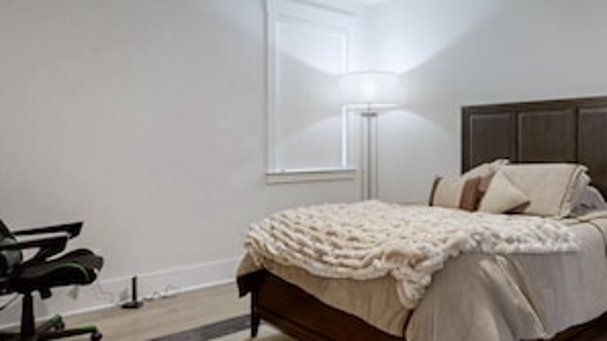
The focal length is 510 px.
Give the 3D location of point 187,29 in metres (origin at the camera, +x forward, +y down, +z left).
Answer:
(4.32, -1.16, 0.89)

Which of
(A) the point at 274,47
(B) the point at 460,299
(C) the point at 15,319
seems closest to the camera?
(B) the point at 460,299

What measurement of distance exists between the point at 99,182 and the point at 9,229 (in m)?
0.61

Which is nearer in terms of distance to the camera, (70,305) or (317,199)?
(70,305)

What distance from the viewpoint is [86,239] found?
158 inches

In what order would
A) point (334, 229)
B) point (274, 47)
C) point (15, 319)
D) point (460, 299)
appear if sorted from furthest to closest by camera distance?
point (274, 47) > point (15, 319) > point (334, 229) > point (460, 299)

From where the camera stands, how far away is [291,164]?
4.99m

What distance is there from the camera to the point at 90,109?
13.1 ft

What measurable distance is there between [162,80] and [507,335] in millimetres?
3288

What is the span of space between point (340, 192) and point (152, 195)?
1885 mm

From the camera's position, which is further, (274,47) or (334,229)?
(274,47)

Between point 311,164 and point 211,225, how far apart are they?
1.17 m

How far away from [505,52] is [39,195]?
12.0 feet

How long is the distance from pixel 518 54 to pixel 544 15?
14.7 inches

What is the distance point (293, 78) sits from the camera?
4927mm

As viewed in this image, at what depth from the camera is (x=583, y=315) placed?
7.67 ft

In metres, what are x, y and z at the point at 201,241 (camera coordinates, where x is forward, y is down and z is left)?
(4.47, 0.58, 0.79)

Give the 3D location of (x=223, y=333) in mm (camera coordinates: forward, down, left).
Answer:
(3330, 999, 447)

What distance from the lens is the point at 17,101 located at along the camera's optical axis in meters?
3.74

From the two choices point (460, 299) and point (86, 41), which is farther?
point (86, 41)

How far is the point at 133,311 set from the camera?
12.8 feet

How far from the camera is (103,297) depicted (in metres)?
4.02

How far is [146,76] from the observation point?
4182mm
